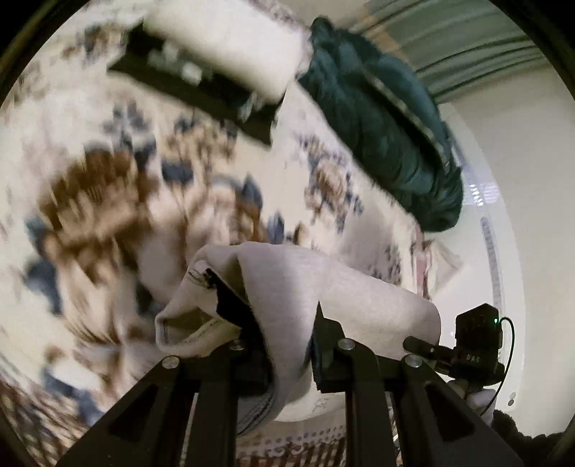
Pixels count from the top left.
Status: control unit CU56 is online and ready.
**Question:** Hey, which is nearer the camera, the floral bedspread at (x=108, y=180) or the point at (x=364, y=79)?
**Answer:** the floral bedspread at (x=108, y=180)

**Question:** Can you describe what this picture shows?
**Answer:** A black gripper is at a bunched pale grey cloth above a floral-patterned cover, with other folded or crumpled fabrics lying further back.

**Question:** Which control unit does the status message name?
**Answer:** The status message names control unit CU56.

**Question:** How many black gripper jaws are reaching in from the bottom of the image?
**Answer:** Two

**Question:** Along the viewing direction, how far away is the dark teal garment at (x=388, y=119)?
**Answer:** ~51cm

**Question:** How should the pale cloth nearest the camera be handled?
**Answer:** Pinch a fold gently and lift slowly

